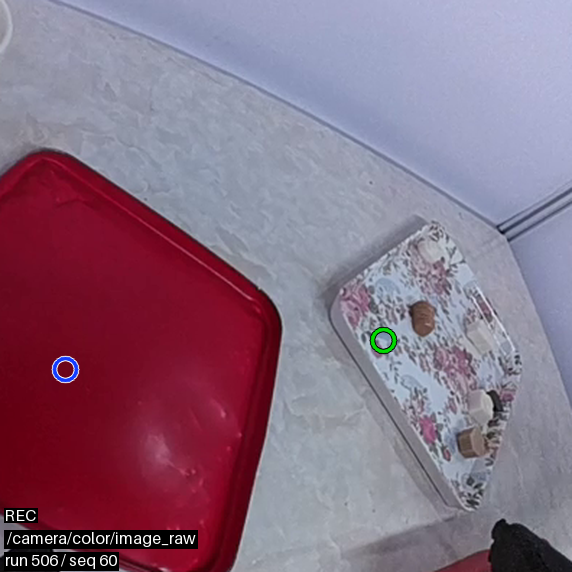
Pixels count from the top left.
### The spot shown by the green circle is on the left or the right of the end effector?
right

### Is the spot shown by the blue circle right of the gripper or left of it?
left

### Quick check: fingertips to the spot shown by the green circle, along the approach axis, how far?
approximately 294 millimeters

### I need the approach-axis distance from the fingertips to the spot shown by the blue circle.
approximately 128 millimeters

